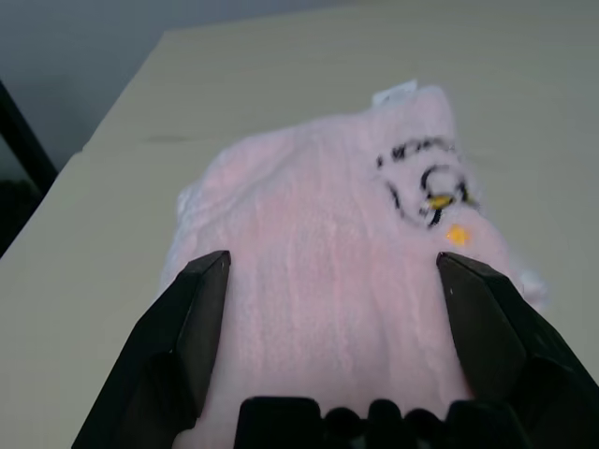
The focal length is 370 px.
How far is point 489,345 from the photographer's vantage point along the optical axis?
4.14 inches

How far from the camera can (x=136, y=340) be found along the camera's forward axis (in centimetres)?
9.2

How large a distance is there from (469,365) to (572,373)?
37mm

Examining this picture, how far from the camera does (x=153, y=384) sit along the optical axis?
0.088 meters

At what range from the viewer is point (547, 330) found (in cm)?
9.5

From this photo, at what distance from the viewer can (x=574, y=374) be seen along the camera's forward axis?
8.2cm

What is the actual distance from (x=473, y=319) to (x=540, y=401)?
0.031 meters

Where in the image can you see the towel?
(319, 233)

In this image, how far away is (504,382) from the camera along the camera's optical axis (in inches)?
3.78

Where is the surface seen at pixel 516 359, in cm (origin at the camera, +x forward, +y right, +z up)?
(9.2, 5.4, -3.3)

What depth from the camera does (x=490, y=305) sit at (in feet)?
0.354

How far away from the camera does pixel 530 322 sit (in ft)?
0.321

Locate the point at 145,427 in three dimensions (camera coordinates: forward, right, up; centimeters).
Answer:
(8.4, -3.5, -4.6)
